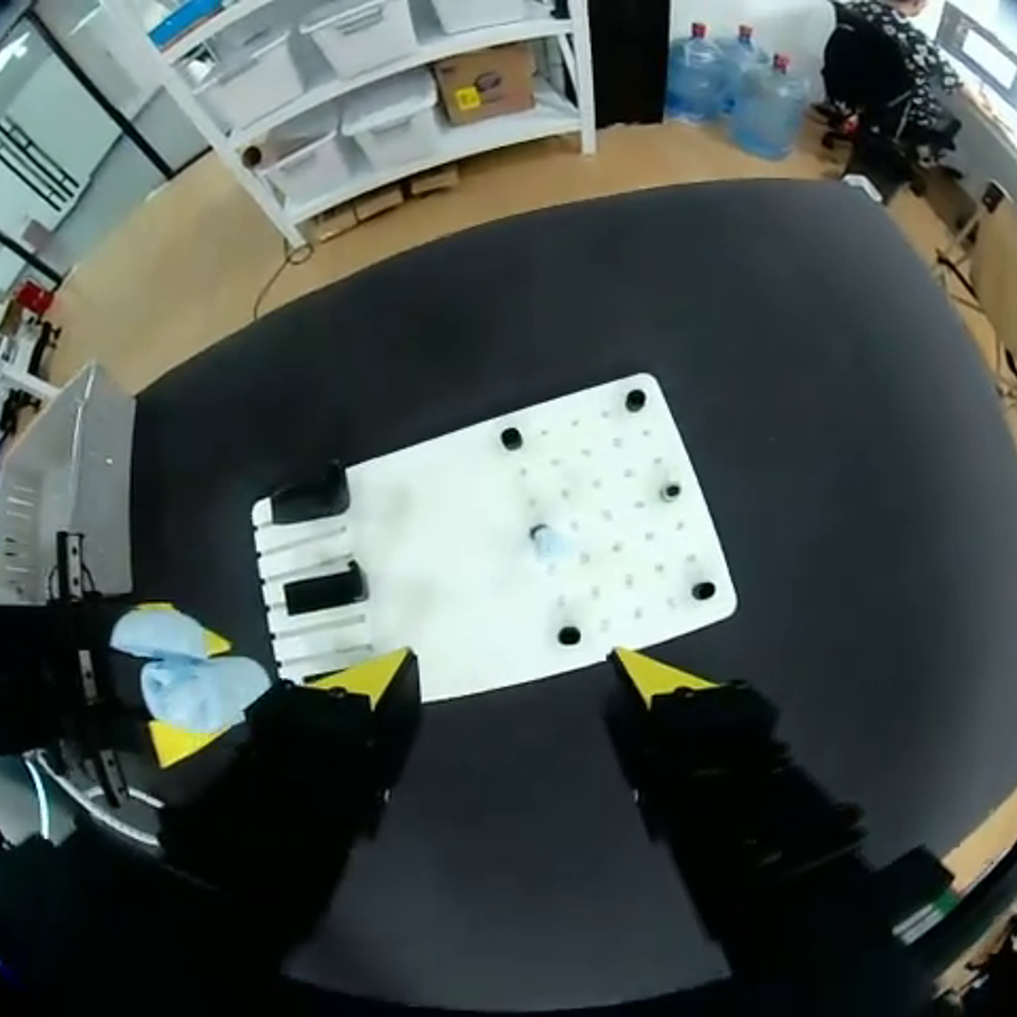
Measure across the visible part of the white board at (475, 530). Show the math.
Physical size ≈ 15.6 cm
Edges: (446, 436), (523, 680)
Apparent size = √((523 − 446)² + (680 − 436)²) = 256 px
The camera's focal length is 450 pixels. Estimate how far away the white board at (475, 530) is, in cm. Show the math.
Distance from the camera = focal length × physical size ÷ apparent size = 450 × 15.6 ÷ 256 = 27.4 cm
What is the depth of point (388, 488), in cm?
27.7
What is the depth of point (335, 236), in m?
1.344
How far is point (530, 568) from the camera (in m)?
0.256
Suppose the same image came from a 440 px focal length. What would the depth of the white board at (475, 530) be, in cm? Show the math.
Distance from the camera = focal length × physical size ÷ apparent size = 440 × 15.6 ÷ 256 = 26.8 cm
